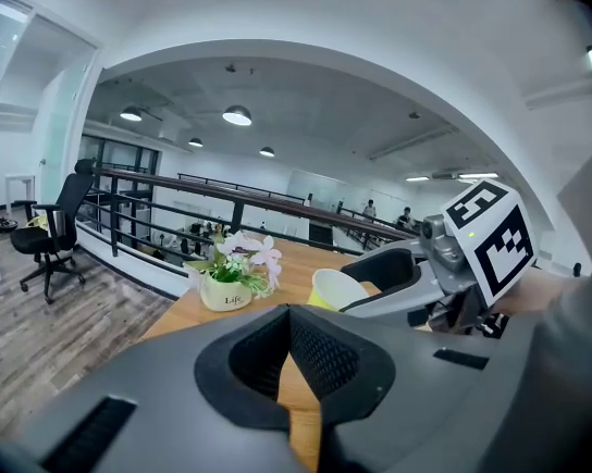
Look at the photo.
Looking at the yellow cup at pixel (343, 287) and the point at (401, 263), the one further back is the yellow cup at pixel (343, 287).
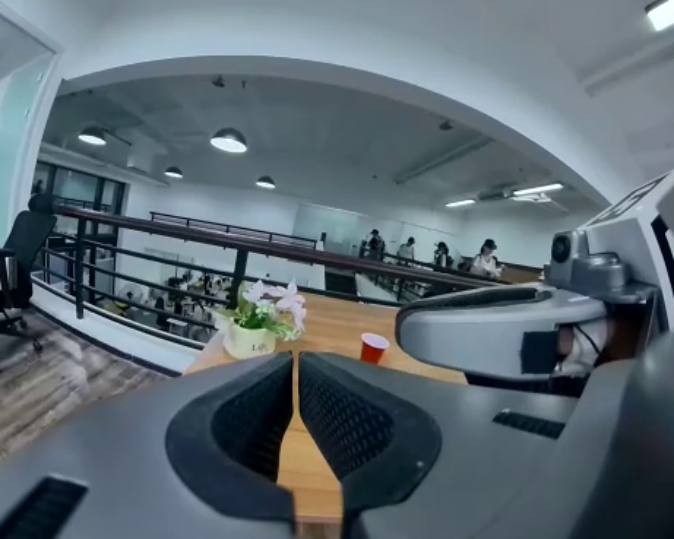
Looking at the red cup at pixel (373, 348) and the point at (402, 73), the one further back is the point at (402, 73).
